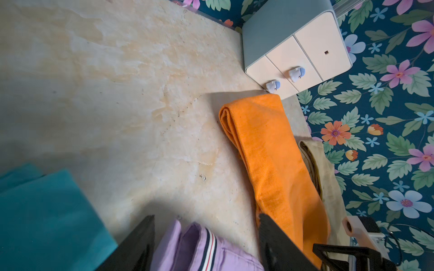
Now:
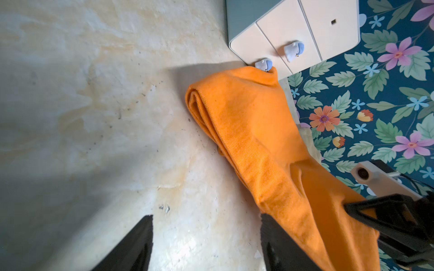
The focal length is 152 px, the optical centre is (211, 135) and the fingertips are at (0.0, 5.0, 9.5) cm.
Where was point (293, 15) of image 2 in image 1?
[293, 49]
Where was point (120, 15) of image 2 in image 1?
[178, 56]
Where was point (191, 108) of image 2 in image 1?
[222, 120]
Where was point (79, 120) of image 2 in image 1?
[160, 115]
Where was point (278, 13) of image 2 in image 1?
[282, 48]
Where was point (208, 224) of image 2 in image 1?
[230, 198]
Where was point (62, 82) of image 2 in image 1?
[153, 94]
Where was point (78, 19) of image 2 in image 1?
[160, 60]
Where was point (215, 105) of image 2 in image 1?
[240, 120]
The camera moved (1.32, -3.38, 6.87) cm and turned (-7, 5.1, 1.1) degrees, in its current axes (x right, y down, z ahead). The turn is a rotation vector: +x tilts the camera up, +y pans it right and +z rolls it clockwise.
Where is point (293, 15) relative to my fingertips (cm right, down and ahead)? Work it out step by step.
Same point in image 1: (293, 49)
Lens distortion: small
Without the rotation = (293, 49) rotated by (7, -5.1, -1.1) degrees = (280, 26)
Shift in x = 280 − 293 = -13 px
Pixels from centre = 280 − 211 = 69 px
Depth = (focal length × move right − pixels from centre × move ahead) / shift = (152 × 1.32 − 69 × 6.87) / (-13) = (200.64 − 474.03) / (-13) = -273.39 / (-13) = 21.0 cm
Right of the camera ≈ 11.4 cm
Down from the camera ≈ -15.6 cm
From the fingertips = (right, down, depth) − fingertips = (11.4, -15.6, 21.0) − (0.0, 5.0, 9.5) = (11.4, -20.6, 11.5) cm
Is that point where the fingertips would close? no
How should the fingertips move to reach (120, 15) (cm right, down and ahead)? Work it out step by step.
Same point in image 1: (178, 56)
Lens distortion: small
Without the rotation = (178, 56) rotated by (7, -5.1, -1.1) degrees = (158, 29)
Shift in x = 158 − 120 = 38 px
Pixels from centre = 158 − 211 = -53 px
Depth = (focal length × move right − pixels from centre × move ahead) / shift = (152 × 1.32 − (-53) × 6.87) / 38 = (200.64 − (-364.11)) / 38 = 564.75 / 38 = 14.9 cm
Right of the camera ≈ -8.9 cm
Down from the camera ≈ -11.1 cm
From the fingertips = (right, down, depth) − fingertips = (-8.9, -11.1, 14.9) − (0.0, 5.0, 9.5) = (-8.9, -16.1, 5.4) cm
Is that point where the fingertips would close? no
